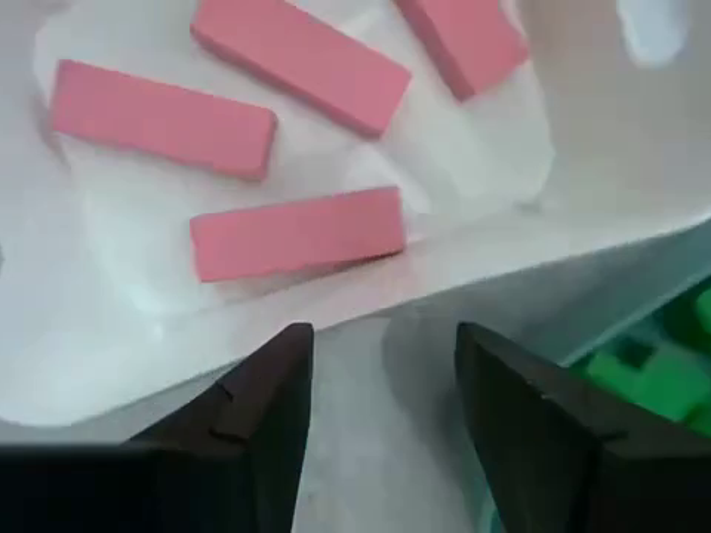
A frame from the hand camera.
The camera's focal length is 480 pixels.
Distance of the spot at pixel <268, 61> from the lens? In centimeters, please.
It's about 16.9 centimeters away.

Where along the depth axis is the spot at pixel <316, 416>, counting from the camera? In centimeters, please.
The depth is 20.1 centimeters.

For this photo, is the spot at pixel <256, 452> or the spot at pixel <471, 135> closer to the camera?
The spot at pixel <256, 452> is closer.

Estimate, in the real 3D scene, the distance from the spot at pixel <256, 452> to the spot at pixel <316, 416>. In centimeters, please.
Close to 14.2 centimeters.

